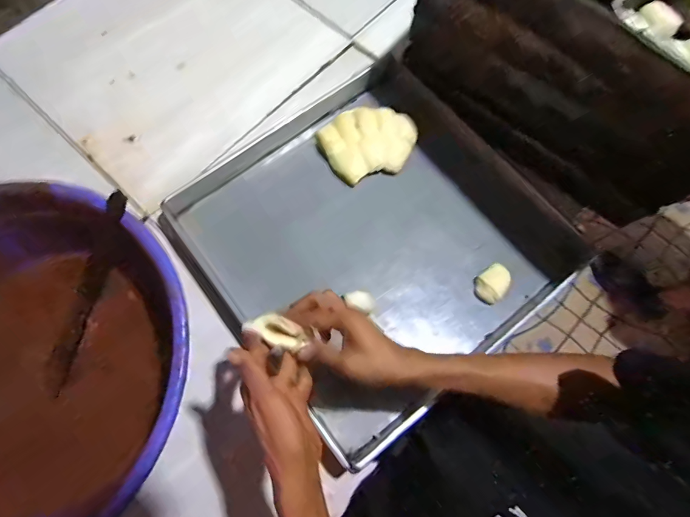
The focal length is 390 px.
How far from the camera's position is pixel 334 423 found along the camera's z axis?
0.516 metres

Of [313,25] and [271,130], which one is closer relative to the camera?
[271,130]

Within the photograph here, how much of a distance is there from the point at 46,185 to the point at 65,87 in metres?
0.363

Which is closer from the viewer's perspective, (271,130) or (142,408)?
(142,408)

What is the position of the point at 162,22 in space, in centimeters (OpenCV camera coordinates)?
(-36.5, -47.1, 74.4)

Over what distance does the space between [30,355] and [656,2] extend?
87.6 centimetres

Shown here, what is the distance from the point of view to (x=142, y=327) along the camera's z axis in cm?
53.1

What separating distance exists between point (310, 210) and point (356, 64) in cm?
30.8

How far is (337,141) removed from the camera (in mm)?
649

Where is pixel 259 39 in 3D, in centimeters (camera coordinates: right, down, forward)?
(-17.7, -45.1, 78.8)

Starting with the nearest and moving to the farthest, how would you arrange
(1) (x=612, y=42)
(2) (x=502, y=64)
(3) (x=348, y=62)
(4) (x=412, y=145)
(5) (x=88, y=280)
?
1. (1) (x=612, y=42)
2. (5) (x=88, y=280)
3. (2) (x=502, y=64)
4. (4) (x=412, y=145)
5. (3) (x=348, y=62)

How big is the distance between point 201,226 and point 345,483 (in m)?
0.424

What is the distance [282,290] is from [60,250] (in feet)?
1.013

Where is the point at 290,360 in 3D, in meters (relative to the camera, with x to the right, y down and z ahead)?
(-0.059, 0.109, 0.409)

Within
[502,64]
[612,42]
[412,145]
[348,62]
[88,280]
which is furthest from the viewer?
[348,62]

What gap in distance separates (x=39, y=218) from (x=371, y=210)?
46.6cm

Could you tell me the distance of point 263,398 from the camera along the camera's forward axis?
1.049 feet

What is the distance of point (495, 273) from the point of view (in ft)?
1.974

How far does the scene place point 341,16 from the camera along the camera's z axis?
2.433ft

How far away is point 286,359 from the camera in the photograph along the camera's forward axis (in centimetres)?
40.8

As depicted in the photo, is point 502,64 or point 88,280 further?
point 502,64

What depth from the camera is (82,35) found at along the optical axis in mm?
707

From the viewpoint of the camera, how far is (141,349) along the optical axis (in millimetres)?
530
